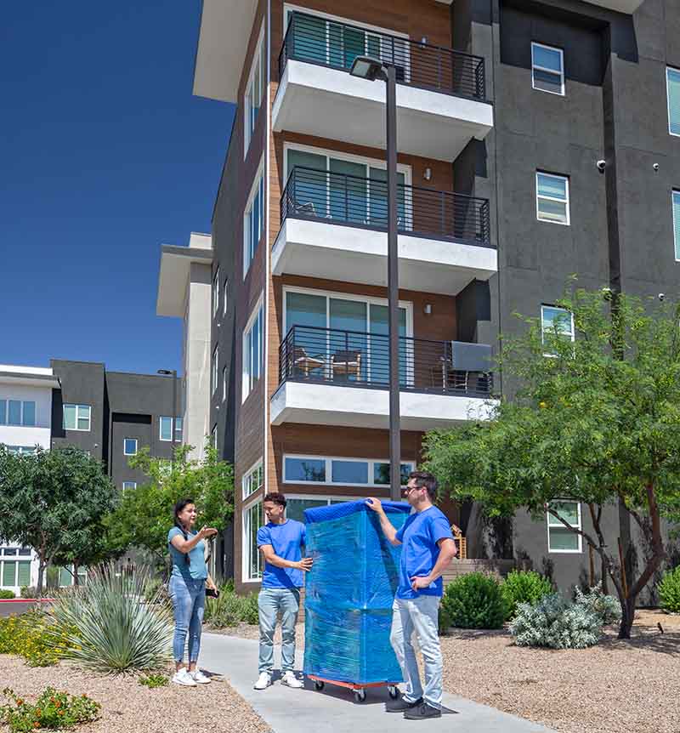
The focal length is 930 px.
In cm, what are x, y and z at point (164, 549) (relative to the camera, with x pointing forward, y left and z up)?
(2875, 541, -565)

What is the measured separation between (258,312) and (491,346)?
19.5 ft

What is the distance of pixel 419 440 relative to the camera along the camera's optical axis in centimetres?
2273

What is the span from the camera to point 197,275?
132ft

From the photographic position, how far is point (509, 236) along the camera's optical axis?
2319 centimetres

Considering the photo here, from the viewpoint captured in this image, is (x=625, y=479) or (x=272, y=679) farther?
(x=625, y=479)

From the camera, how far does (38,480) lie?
36.8 metres

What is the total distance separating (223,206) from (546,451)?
24089 millimetres

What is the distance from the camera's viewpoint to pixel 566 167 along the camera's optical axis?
79.3ft

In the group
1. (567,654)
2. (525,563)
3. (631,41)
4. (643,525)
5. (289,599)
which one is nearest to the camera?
(289,599)

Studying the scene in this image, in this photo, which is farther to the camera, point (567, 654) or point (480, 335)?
point (480, 335)

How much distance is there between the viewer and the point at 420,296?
936 inches

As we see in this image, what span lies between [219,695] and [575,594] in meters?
13.3

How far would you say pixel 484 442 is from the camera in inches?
603

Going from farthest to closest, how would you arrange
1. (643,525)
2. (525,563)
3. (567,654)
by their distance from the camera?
(525,563)
(643,525)
(567,654)

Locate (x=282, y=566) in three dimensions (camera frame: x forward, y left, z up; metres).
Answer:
(9.69, 0.60, -2.08)

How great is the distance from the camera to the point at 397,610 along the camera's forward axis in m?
8.41

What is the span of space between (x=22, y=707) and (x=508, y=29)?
851 inches

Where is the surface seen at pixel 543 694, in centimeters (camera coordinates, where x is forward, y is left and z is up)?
(947, -207, -333)

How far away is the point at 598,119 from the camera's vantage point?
24.9 meters

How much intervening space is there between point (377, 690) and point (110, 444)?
5551 cm

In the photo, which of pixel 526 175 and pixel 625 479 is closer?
pixel 625 479

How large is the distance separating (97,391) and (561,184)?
43469 millimetres
